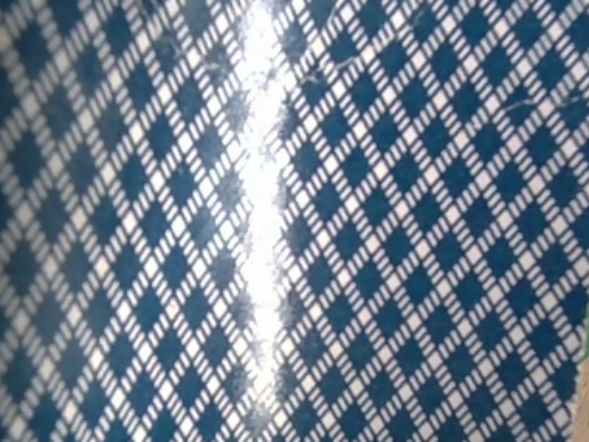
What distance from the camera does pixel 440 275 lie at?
5.1 centimetres

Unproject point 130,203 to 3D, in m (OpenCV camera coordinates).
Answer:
(-0.014, -0.001, 0.052)

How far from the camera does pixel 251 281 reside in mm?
51

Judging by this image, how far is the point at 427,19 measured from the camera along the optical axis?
2.04 inches

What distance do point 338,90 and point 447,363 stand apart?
0.97 inches

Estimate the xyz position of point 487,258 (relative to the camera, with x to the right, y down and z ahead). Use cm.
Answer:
(1.6, 0.3, 5.1)

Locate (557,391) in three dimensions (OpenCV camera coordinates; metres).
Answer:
(0.022, 0.014, 0.050)

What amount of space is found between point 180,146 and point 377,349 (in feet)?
0.08

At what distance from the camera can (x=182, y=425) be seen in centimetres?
5.1

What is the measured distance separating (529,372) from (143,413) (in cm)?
3.3

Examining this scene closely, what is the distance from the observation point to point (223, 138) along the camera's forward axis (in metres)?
0.05

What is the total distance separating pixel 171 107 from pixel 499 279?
31 mm

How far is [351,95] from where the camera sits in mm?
52

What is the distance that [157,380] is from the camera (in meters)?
0.05

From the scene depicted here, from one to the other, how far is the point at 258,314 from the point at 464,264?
0.059 feet

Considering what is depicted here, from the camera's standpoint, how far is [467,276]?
0.05 meters

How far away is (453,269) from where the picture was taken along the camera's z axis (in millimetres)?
51

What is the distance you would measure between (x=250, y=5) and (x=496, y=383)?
0.04m
